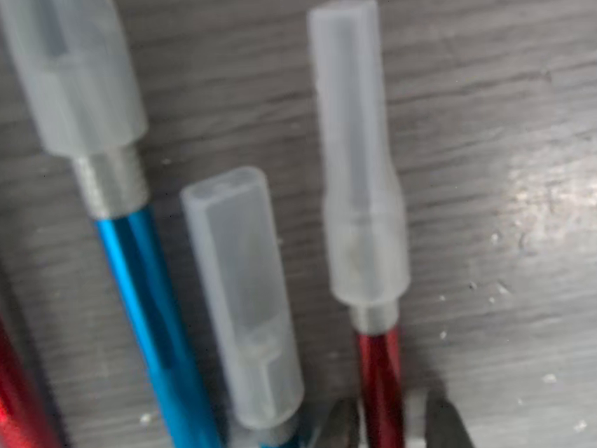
> Which is more close to camera, the spot at pixel (203, 291) or the protective cap at (359, 155)?
The protective cap at (359, 155) is the nearer one.
> How far off is the spot at pixel (578, 185) from the protective cap at (359, 155)?
Approximately 36 millimeters.
> Report the point-to-point distance between the red knife at (380, 367) and the spot at pixel (568, 326).
Around 36 millimeters, point to point.
> Going by depth from the camera, is the red knife at (380, 367) the nearer one relative to the spot at pixel (519, 18)? Reply YES or NO.
NO
> How far back from the lens is the spot at pixel (564, 266)?
About 76 millimeters.
> For this photo, is the spot at pixel (518, 321) or the spot at pixel (421, 30) closer to the camera?
The spot at pixel (421, 30) is the nearer one.
